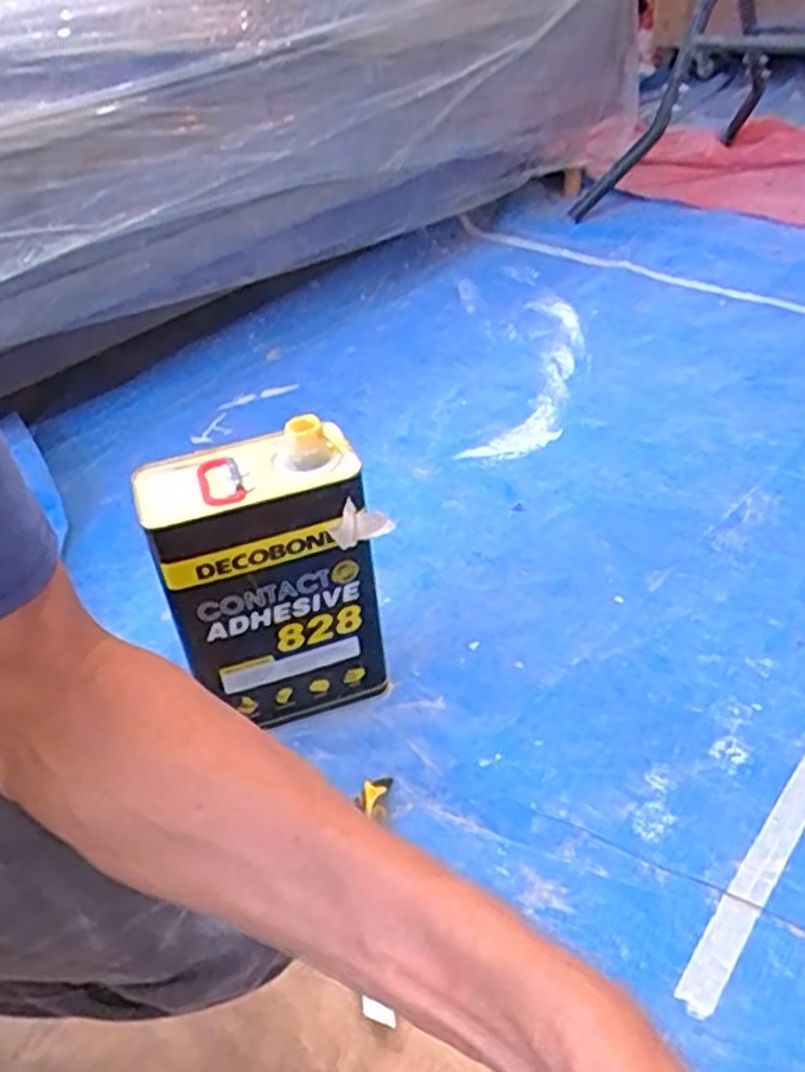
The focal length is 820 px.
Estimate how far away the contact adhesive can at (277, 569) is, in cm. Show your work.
Edges: (232, 442), (319, 712)
Real size ≈ 23.7 cm
Size in pixels = sqrt((319 - 232)^2 + (712 - 442)^2) = 284 px
Depth = focal length * real size / size in pixels = 820 * 23.7 / 284 = 68.4 cm
